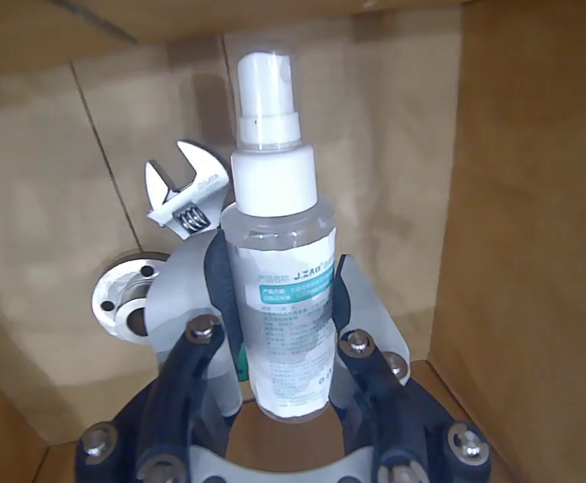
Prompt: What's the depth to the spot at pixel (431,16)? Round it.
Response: 6 inches.

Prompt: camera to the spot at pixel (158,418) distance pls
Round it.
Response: 3 inches.

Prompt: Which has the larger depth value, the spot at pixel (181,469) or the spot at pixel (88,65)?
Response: The spot at pixel (88,65).

